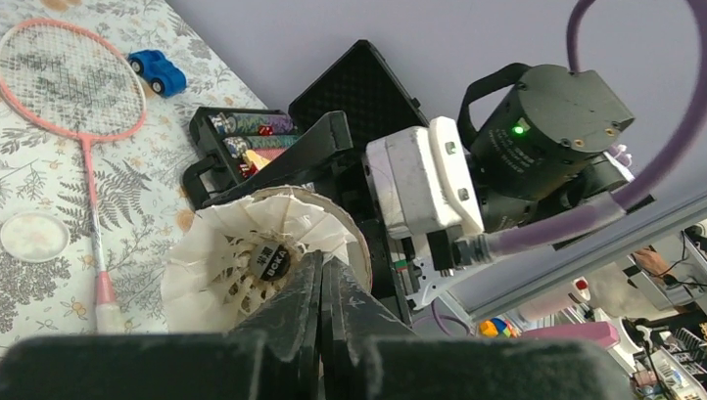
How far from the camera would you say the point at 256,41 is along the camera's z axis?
888mm

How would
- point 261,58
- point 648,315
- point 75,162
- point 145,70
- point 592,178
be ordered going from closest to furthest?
point 592,178 < point 75,162 < point 145,70 < point 261,58 < point 648,315

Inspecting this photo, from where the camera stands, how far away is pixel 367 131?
789mm

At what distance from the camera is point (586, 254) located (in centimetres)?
82.7

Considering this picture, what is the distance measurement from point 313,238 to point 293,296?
0.054 meters

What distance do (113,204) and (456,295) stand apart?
728 millimetres

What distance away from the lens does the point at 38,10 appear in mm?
653

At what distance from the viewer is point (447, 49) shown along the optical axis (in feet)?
2.496

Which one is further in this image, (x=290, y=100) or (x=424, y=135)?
(x=290, y=100)

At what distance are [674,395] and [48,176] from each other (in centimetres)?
349.1

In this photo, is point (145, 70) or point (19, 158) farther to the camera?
point (145, 70)

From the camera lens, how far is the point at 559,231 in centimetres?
15.6

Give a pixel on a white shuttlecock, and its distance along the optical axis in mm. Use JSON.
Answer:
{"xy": [250, 254], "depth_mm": 156}

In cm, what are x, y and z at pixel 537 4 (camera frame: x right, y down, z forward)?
(29.1, -31.1, 68.6)

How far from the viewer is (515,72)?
22.9 cm

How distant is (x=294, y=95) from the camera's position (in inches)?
35.82

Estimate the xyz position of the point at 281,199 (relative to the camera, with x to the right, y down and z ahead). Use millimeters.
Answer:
(-26, 0, 152)

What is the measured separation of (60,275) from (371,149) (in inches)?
17.89
